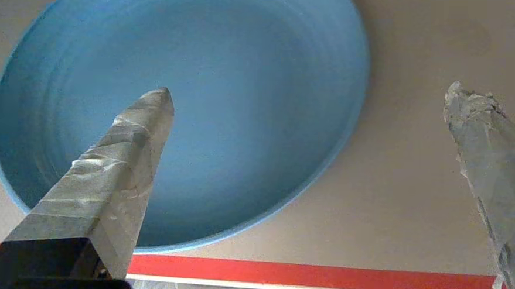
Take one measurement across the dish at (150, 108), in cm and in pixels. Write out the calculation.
Actual span ≈ 20.2 cm
Opposite edges: (3, 182), (355, 7)
Span in pixels = sqrt((355 - 3)^2 + (182 - 7)^2) = 393 px
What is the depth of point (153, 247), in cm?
15.2
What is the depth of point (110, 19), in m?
0.25
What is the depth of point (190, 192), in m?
0.19
